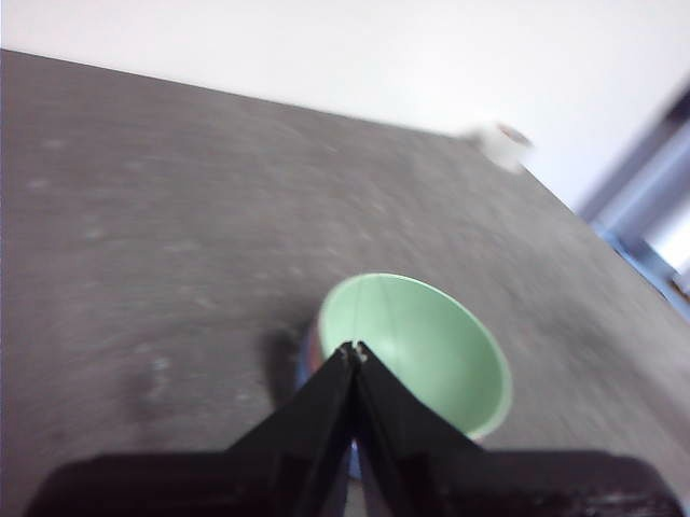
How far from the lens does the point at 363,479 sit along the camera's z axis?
0.107m

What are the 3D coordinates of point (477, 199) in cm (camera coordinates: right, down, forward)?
(22.8, -11.0, 90.4)

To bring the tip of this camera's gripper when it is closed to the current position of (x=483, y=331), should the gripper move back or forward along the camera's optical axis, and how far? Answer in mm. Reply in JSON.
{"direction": "forward", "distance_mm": 281}

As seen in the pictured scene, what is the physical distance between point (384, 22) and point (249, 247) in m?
0.492

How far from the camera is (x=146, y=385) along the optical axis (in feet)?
1.225

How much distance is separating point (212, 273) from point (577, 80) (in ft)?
3.225

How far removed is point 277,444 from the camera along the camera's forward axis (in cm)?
8.0

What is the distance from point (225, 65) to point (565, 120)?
0.833 metres

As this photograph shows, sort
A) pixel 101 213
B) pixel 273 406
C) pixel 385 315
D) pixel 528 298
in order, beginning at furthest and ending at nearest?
pixel 528 298
pixel 101 213
pixel 385 315
pixel 273 406

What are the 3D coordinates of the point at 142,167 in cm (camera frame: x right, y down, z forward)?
(-24.2, -10.6, 56.6)

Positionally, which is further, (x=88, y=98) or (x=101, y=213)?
(x=88, y=98)

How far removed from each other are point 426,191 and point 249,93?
336mm

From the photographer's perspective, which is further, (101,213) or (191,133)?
(191,133)

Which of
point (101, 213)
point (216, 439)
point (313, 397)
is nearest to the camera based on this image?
point (313, 397)

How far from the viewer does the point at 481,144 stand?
1110 mm

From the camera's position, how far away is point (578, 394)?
1.960 feet

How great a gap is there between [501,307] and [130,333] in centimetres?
46.8

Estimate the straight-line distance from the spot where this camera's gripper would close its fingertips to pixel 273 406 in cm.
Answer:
30.5

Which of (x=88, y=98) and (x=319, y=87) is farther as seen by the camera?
(x=319, y=87)

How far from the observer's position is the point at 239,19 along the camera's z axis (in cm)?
71.2

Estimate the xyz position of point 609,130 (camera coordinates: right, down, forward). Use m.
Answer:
(0.682, -0.342, 1.311)

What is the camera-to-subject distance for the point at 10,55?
61.7cm

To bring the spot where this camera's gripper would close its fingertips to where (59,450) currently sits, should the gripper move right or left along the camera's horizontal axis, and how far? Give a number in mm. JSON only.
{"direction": "left", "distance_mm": 190}

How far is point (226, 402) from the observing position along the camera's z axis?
0.391 m

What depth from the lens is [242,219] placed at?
0.573 meters

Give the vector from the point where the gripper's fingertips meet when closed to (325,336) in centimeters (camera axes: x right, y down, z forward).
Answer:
(-2.0, 2.4, 21.2)

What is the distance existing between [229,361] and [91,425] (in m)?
0.115
